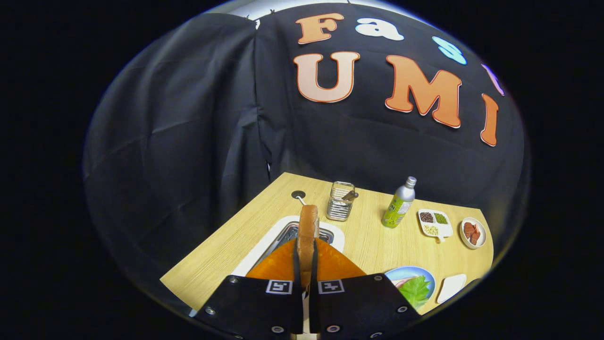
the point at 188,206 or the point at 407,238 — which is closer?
the point at 407,238

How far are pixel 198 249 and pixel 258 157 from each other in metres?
0.689

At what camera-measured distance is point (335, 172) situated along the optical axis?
812 mm

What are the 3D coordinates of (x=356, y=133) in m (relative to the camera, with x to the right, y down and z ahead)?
(0.229, -0.222, 0.649)

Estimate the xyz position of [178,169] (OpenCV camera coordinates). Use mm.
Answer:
(-527, -31, 479)

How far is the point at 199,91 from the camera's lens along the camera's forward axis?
44.4 centimetres

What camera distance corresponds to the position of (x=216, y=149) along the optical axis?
65.8 centimetres

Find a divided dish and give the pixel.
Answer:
[435,223]

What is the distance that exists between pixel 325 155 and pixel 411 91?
566 millimetres

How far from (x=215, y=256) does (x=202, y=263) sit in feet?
0.164

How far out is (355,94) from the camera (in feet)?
1.810

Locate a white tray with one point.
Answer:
[451, 287]

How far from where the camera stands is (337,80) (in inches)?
21.63

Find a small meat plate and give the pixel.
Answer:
[473,232]

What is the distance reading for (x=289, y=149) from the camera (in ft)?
3.062

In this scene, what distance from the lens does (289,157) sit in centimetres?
96.1

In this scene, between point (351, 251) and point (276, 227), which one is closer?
point (276, 227)

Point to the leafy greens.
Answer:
[416,289]

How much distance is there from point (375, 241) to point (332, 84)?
2.367 ft

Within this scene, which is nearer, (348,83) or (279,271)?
(279,271)

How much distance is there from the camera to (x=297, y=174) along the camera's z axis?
38.71 inches

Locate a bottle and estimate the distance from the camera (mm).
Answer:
(399, 203), 375 mm

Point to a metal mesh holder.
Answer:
[340,201]
